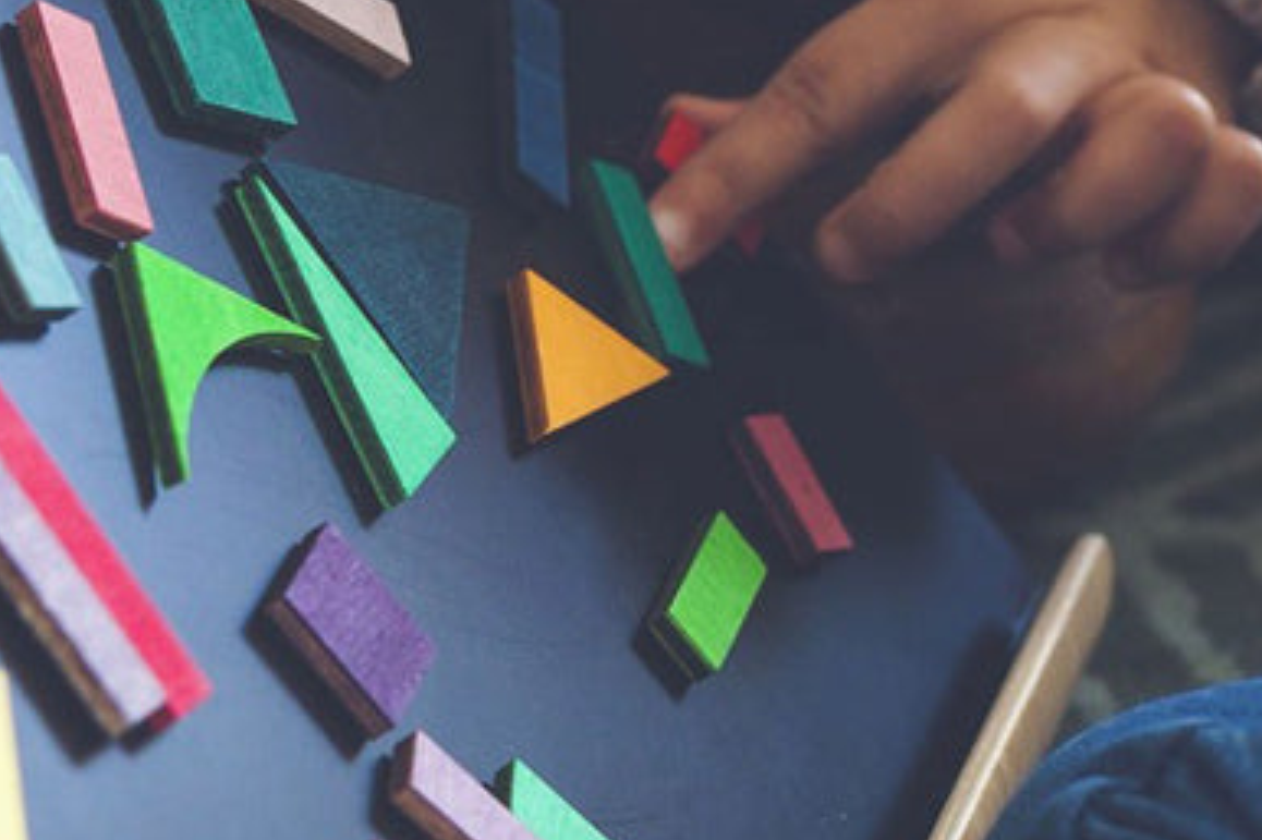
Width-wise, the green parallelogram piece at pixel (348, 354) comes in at 0.012 m.
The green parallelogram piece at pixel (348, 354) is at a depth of 0.736 m.
